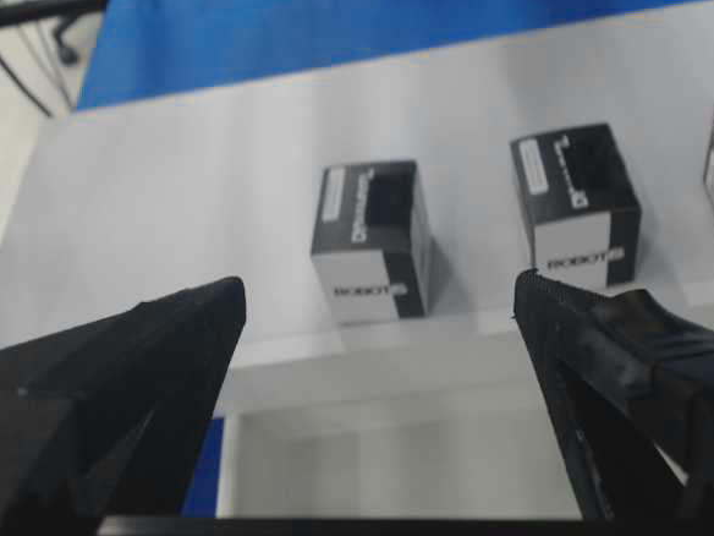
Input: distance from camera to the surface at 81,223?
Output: 495 mm
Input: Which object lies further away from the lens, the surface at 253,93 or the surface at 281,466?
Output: the surface at 253,93
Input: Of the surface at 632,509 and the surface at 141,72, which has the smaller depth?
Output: the surface at 632,509
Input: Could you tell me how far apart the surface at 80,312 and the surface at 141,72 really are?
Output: 350 mm
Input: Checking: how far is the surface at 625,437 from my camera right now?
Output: 129 mm
